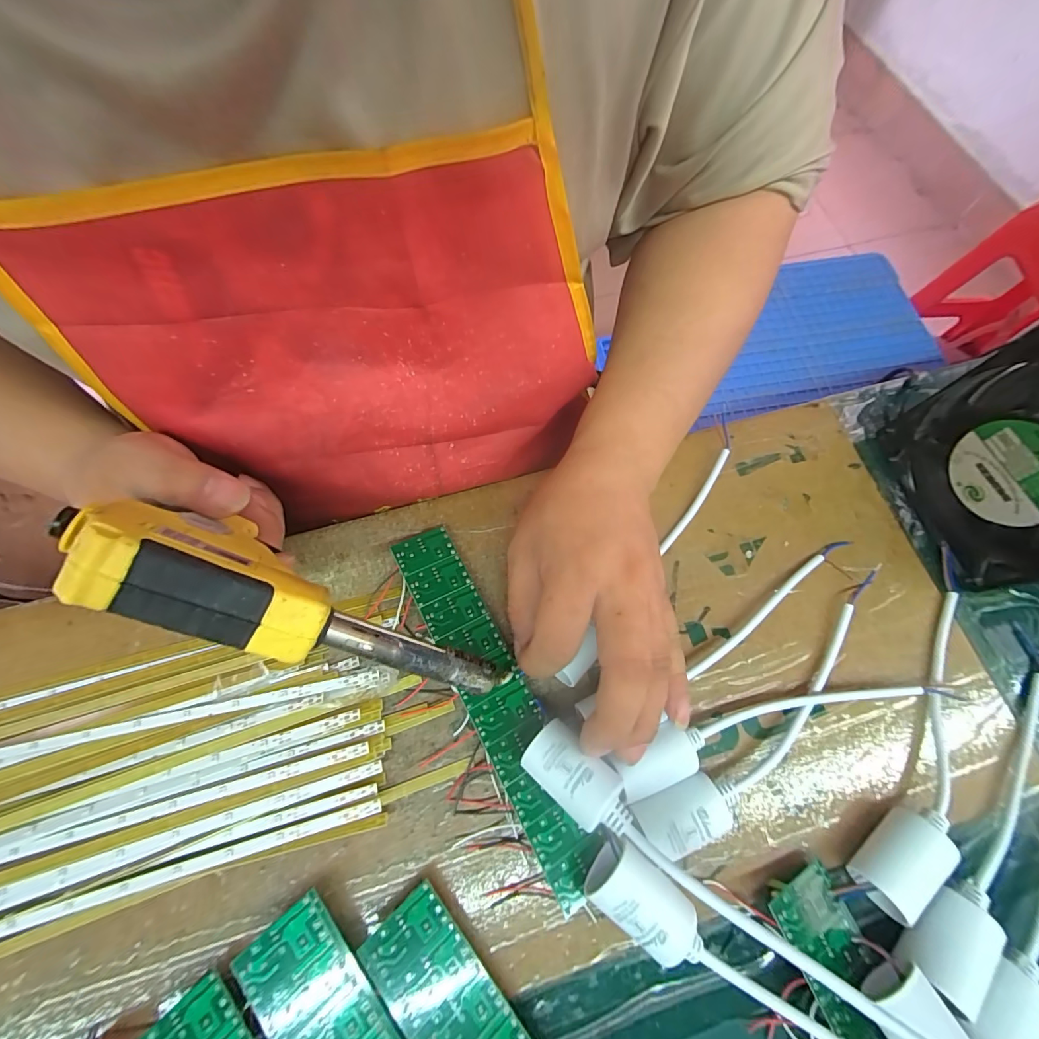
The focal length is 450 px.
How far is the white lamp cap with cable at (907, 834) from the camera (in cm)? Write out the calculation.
Endpoints: (952, 556), (854, 883)
True size: about 18.8 cm
Apparent size = sqrt((952 - 854)^2 + (883 - 556)^2) = 341 px
Distance = focal length * true size / apparent size = 450 * 18.8 / 341 = 24.8 cm
